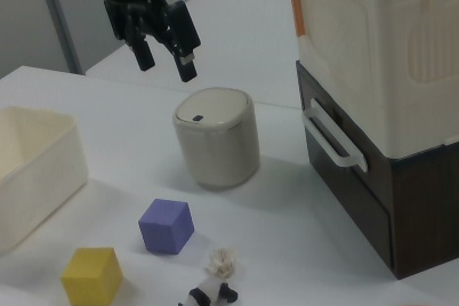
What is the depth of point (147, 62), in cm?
94.2
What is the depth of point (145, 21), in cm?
84.8
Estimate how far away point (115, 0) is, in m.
0.831
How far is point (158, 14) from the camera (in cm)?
83.8
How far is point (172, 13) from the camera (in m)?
0.819
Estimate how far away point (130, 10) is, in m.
0.872
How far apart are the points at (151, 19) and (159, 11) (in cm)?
2.0
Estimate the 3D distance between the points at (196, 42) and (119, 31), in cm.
13.7
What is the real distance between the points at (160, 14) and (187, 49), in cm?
5.4
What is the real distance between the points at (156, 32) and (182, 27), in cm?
3.9
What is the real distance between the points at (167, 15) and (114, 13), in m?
0.118
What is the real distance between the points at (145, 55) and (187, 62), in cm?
10.0
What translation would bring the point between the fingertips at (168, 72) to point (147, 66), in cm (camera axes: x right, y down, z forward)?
-3.3, -1.1, 2.6
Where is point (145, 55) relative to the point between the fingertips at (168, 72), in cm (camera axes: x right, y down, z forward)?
-3.4, -2.5, 2.0
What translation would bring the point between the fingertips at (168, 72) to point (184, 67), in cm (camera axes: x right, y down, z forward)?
2.8, -0.1, -4.7
